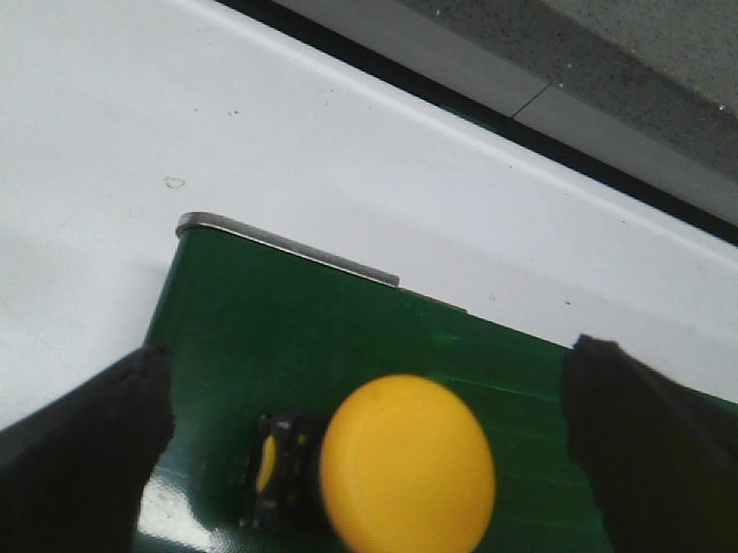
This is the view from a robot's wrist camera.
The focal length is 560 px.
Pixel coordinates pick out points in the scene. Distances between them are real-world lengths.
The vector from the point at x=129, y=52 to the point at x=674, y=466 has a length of 29 cm.
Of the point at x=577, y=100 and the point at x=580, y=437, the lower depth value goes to the point at x=580, y=437.
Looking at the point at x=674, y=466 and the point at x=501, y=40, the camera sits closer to the point at x=674, y=466.
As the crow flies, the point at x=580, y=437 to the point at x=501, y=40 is 26 cm.
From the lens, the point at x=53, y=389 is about 22 cm away.
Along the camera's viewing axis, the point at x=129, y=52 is 28 cm out.
